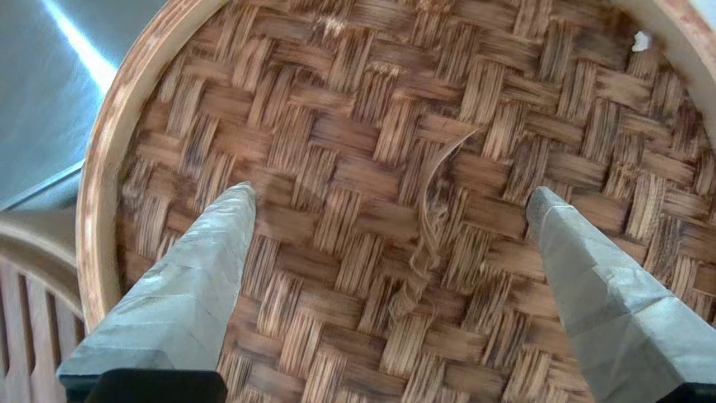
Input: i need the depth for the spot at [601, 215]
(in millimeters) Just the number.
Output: 140
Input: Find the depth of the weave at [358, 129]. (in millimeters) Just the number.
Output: 146
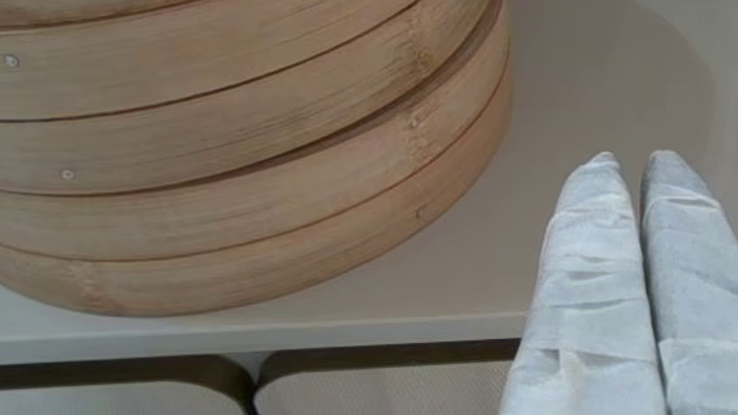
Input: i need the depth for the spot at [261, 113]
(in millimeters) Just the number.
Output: 286
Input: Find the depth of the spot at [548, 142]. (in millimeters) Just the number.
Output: 388
